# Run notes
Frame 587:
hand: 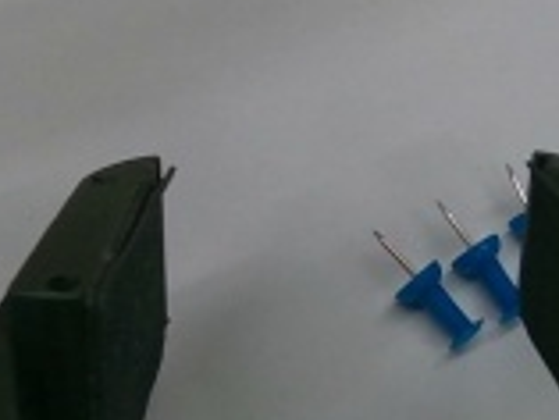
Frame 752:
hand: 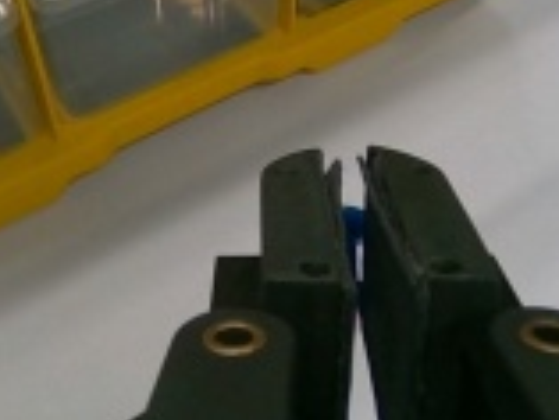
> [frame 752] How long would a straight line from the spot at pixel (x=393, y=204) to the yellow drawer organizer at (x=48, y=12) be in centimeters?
The Euclidean distance from the spot at pixel (x=393, y=204) to the yellow drawer organizer at (x=48, y=12) measures 20.9cm.
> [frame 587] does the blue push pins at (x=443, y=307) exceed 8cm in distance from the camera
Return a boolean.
True
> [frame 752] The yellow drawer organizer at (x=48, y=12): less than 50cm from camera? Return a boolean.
True
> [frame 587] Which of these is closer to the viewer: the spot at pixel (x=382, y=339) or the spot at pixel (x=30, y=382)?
For the spot at pixel (x=382, y=339) versus the spot at pixel (x=30, y=382), closer to the camera is the spot at pixel (x=30, y=382).
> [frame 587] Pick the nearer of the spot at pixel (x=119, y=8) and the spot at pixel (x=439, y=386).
Of the spot at pixel (x=119, y=8) and the spot at pixel (x=439, y=386), nearest the camera position is the spot at pixel (x=439, y=386).
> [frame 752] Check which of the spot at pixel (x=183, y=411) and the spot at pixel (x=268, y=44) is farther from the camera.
Of the spot at pixel (x=183, y=411) and the spot at pixel (x=268, y=44), the camera is farther from the spot at pixel (x=268, y=44).
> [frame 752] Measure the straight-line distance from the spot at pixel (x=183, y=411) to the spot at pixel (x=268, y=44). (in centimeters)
The direct distance between the spot at pixel (x=183, y=411) and the spot at pixel (x=268, y=44) works out to 30.9cm.
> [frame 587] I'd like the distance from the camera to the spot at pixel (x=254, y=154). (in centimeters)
The distance between the lens and the spot at pixel (x=254, y=154) is 14.0cm.
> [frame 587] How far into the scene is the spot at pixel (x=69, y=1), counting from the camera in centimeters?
The estimated depth of the spot at pixel (x=69, y=1) from the camera is 15.3cm.
